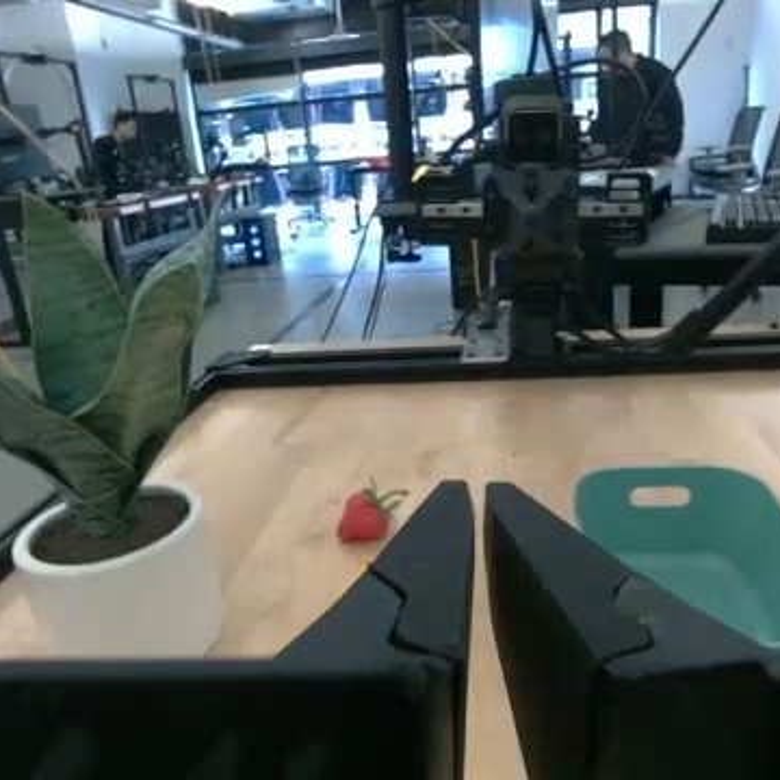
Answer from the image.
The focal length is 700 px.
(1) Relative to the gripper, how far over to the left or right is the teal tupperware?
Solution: 16cm right
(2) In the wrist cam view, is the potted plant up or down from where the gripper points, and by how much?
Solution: 13cm down
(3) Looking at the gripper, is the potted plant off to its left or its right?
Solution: left
